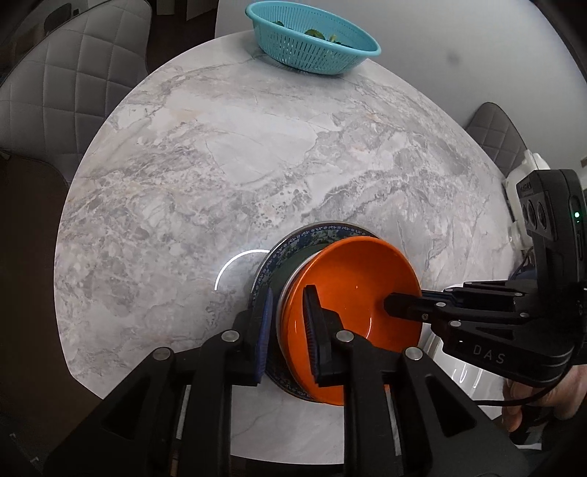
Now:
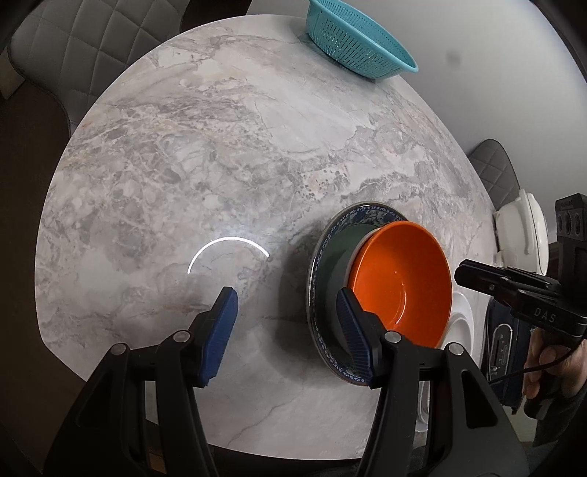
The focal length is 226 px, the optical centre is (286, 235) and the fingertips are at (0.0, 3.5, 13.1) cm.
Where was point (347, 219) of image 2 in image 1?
[290, 247]
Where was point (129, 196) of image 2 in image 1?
[113, 256]
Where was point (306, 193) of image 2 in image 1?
[262, 221]
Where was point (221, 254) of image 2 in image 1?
[190, 293]
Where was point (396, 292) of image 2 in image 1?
[361, 307]
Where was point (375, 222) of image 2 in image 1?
[329, 240]
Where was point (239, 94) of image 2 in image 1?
[190, 138]
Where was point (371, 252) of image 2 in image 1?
[319, 274]
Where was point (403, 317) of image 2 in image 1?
[371, 330]
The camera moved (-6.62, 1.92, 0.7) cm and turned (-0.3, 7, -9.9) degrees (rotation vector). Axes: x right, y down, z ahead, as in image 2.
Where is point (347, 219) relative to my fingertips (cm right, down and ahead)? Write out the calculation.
In image 1: (290, 247)
Lens distortion: small
With the camera's turn undone = (290, 247) rotated by (0.3, -7, 9.9) degrees = (260, 244)
Shift in x = 260 - 347 = -87 px
Pixels from centre = 260 - 286 = -26 px
Depth = (focal length × move right - pixels from centre × move ahead) / shift = (226 × (-6.62) - (-26) × 0.7) / (-87) = (-1496.12 - (-18.2)) / (-87) = -1477.92 / (-87) = 17.0 cm
Right of the camera = (x - centre x) × depth / focal length = (347 - 286) × 17.0 / 226 = 4.6 cm
Down from the camera = (y - centre y) × depth / focal length = (219 - 235) × 17.0 / 226 = -1.2 cm
Offset = (right, down, depth) - fingertips = (4.6, -1.2, 17.0) - (0.0, 3.5, 13.1) = (4.6, -4.7, 3.9) cm
Would the fingertips close on that exact spot? no
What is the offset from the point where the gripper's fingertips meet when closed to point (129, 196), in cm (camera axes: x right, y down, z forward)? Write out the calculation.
In image 1: (113, 256)
Lens distortion: too large to triangulate
Estimated depth ≈ 14.3 cm
Right of the camera ≈ -12.2 cm
Down from the camera ≈ -3.0 cm
Offset = (right, down, depth) - fingertips = (-12.2, -3.0, 14.3) - (0.0, 3.5, 13.1) = (-12.2, -6.5, 1.2) cm
Would the fingertips close on that exact spot? no
